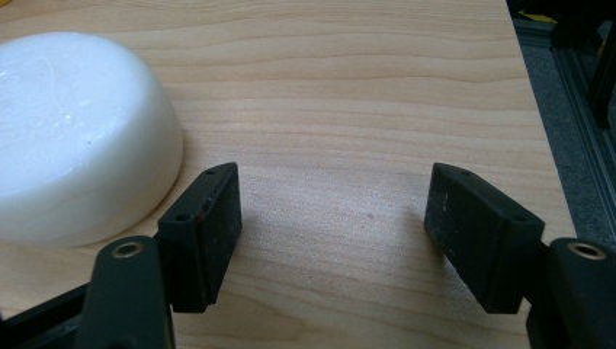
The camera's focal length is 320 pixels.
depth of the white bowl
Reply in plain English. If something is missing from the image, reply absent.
In this image, the depth of the white bowl is roughly 8.0 centimeters.
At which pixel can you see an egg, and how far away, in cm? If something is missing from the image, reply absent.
absent
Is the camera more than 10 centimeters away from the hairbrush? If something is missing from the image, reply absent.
absent
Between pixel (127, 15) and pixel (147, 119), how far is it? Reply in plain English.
A straight line from pixel (147, 119) to pixel (127, 15) would be 10.8 centimeters long.
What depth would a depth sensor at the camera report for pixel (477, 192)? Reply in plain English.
From the lens, pixel (477, 192) is about 7.2 centimeters away.
